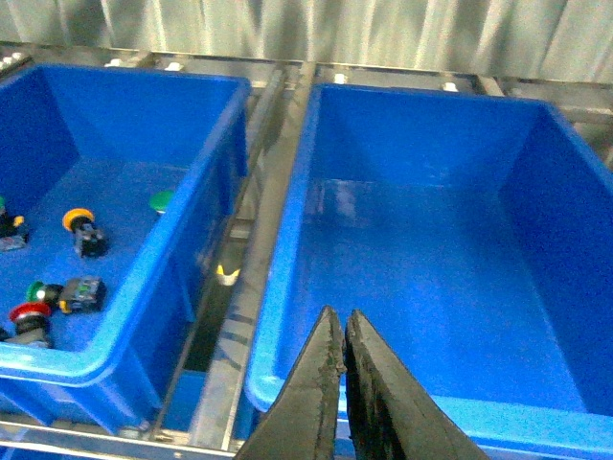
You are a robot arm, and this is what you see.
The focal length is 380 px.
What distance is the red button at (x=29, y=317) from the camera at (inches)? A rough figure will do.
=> 16 inches
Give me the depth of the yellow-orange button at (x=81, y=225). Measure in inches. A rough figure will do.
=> 21 inches
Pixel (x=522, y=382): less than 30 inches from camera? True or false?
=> True
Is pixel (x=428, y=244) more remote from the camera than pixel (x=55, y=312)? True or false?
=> True
